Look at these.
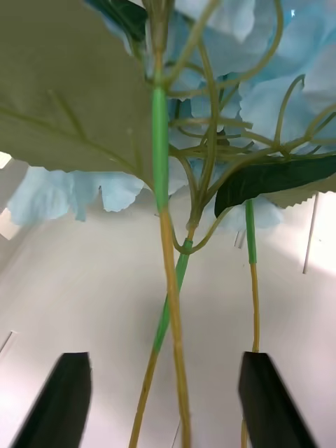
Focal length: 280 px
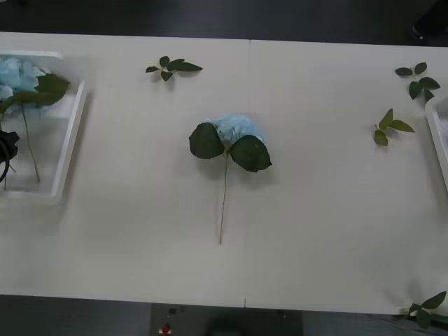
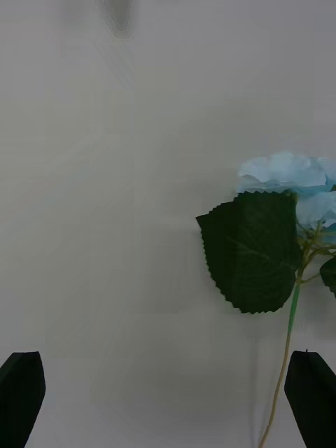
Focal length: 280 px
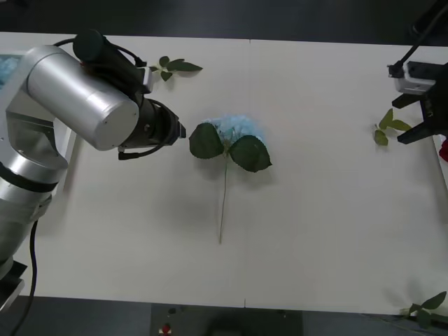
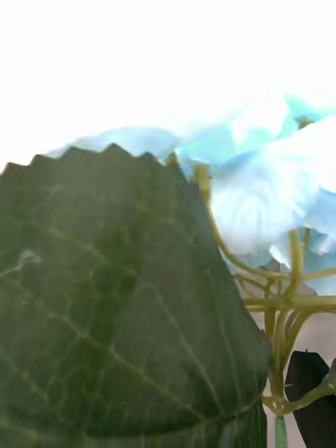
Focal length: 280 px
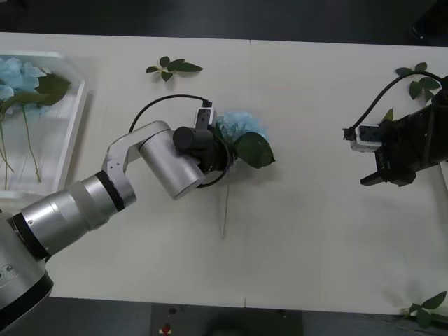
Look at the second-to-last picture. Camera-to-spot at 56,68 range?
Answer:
~11.7 cm
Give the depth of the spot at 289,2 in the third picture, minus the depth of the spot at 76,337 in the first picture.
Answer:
9.2 cm
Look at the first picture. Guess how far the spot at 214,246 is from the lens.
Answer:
~19.5 cm
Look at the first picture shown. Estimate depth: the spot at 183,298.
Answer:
~17.7 cm
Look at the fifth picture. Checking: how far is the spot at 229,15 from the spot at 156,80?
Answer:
~5.8 cm
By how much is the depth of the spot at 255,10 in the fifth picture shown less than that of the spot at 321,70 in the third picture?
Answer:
11.7 cm
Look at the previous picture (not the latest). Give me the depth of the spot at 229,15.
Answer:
~14.2 cm
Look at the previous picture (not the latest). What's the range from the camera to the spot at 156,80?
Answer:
~12.8 cm
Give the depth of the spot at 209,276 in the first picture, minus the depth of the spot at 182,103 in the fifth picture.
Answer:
5.6 cm
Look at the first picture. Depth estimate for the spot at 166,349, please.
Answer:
~16.4 cm
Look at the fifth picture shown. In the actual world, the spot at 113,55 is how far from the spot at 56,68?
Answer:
~2.6 cm
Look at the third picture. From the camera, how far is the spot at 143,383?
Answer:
~26.1 cm
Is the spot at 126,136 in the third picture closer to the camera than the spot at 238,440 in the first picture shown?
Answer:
no
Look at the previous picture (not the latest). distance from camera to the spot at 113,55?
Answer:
~12.4 cm
